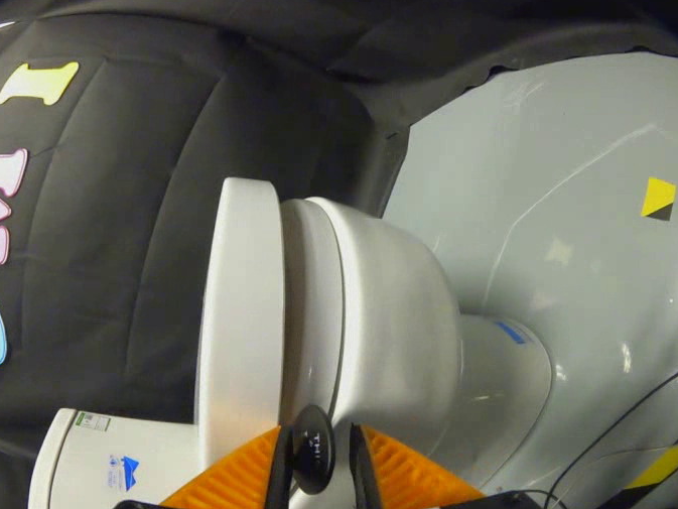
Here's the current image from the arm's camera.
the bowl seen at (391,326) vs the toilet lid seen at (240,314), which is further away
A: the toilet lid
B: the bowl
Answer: B
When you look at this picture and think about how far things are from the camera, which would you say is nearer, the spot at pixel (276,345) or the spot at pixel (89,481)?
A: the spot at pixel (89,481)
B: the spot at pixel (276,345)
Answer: B
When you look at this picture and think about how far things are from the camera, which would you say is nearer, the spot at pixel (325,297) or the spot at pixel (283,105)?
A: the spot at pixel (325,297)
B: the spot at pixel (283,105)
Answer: A
